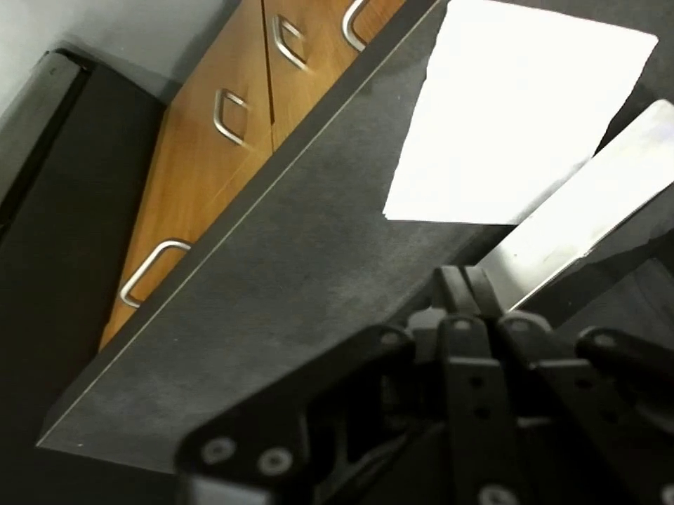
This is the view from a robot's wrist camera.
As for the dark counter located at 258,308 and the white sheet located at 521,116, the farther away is the dark counter.
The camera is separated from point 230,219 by 39.4cm.
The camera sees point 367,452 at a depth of 11.6cm.
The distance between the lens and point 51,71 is 104.9cm.
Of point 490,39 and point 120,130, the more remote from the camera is point 120,130.
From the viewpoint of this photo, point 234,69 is 73.8cm away.
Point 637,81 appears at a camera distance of 35.1cm.
